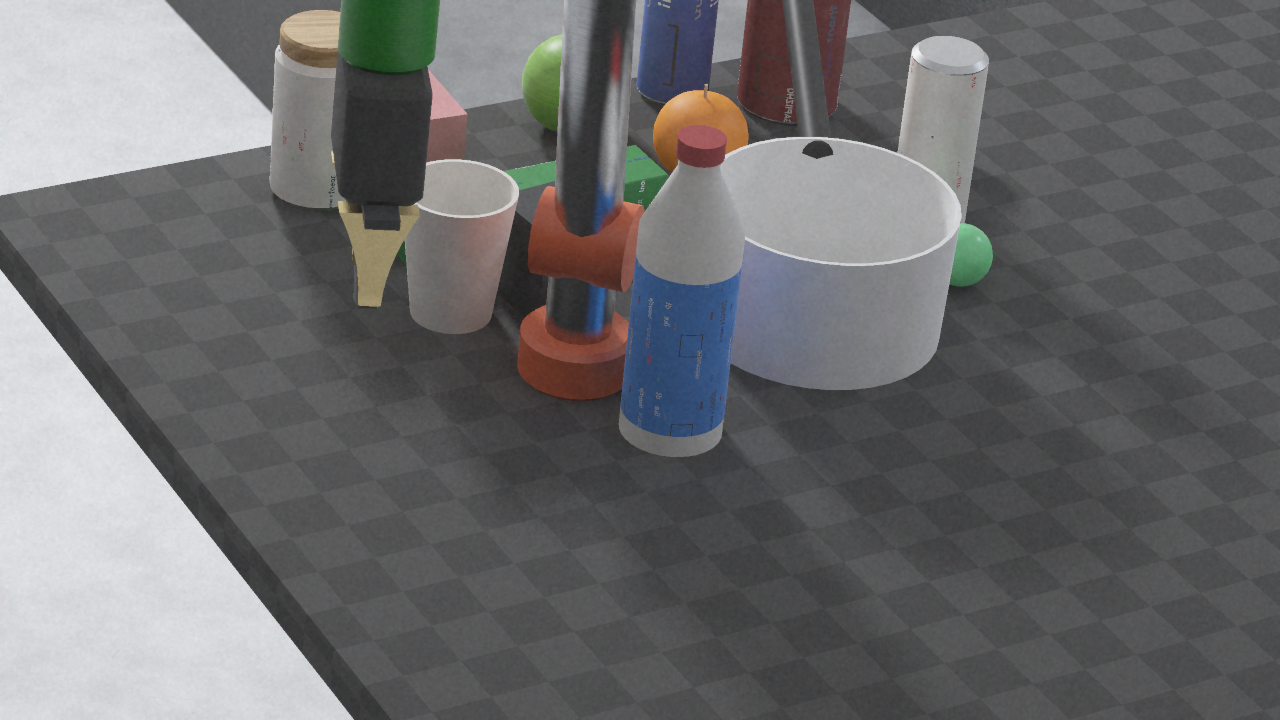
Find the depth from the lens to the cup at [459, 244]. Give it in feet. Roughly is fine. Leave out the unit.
8
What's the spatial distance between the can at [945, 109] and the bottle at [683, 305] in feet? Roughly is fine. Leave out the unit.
1
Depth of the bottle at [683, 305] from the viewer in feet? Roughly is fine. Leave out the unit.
8
